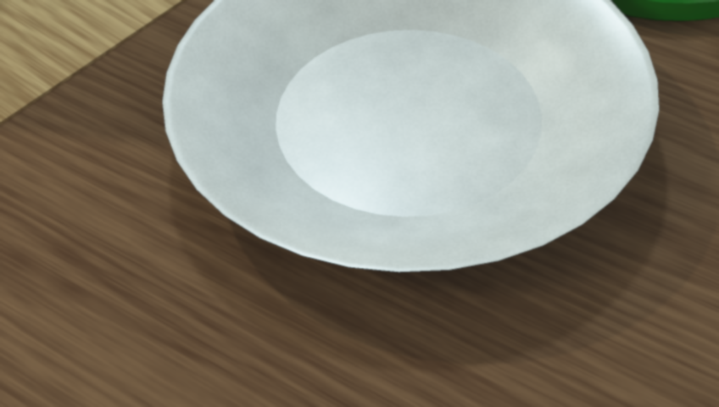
(1) How much distance separates the camera from the plate near (x=410, y=123) in cm? A rough figure will do.
Solution: 35 cm.
(2) What's the distance to the surface at (x=334, y=300) from the camera position in cm? A rough figure will do.
Solution: 31 cm.
(3) The surface at (x=60, y=325) and the surface at (x=340, y=69): how much farther off is the second one in cm? A rough figure will do.
Solution: 6 cm.
(4) From the camera's point of view, is the surface at (x=462, y=132) more than 20 cm away?
Solution: Yes.
(5) What's the z-distance of the surface at (x=220, y=109) from the camera in cm? A rough figure will do.
Solution: 35 cm.
